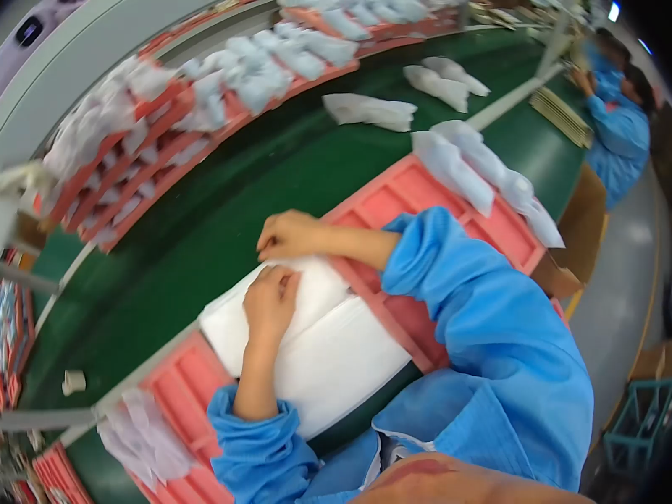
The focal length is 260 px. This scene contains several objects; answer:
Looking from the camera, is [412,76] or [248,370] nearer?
[248,370]

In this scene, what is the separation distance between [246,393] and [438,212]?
376mm

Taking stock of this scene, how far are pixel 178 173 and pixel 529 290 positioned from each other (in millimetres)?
718

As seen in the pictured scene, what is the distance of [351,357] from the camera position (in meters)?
0.356

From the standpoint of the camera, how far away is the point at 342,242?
376mm

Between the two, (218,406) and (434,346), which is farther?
(434,346)

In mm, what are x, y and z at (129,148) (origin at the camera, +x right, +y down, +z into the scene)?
(-426, -227, 379)

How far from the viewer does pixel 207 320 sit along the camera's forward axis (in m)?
0.387

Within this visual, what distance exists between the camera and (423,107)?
1.906 ft

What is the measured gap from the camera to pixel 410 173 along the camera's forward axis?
467 mm

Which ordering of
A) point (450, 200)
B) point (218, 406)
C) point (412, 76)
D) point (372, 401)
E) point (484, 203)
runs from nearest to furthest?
point (218, 406) → point (372, 401) → point (484, 203) → point (450, 200) → point (412, 76)

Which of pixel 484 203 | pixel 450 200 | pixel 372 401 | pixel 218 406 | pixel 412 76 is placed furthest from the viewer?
pixel 412 76

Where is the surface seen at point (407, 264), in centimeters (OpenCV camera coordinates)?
(9.5, 1.7, 33.5)

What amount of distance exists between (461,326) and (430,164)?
1.023 feet

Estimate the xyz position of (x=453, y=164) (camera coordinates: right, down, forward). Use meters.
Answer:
(0.218, -0.161, 0.422)

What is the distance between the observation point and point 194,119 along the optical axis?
0.476m

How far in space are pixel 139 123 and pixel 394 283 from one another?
1.840 feet

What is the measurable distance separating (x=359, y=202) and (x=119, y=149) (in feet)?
1.693

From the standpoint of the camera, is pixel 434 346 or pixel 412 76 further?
pixel 412 76

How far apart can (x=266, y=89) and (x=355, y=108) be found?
0.207m

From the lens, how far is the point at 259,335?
33.3 cm

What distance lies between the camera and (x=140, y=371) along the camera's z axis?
36.0 centimetres

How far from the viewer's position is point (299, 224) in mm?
383
